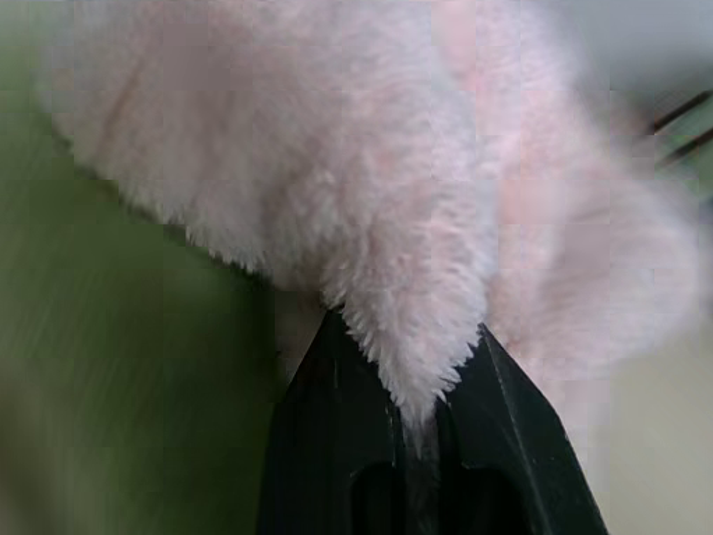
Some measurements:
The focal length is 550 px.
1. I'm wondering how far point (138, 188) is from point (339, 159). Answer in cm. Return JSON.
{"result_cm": 3.3}
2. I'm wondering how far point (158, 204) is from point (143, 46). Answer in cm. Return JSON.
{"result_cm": 2.2}
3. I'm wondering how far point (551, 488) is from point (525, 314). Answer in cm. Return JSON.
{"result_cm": 4.3}
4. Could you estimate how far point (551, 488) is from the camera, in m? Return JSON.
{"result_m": 0.062}
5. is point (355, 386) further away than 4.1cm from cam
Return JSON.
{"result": true}
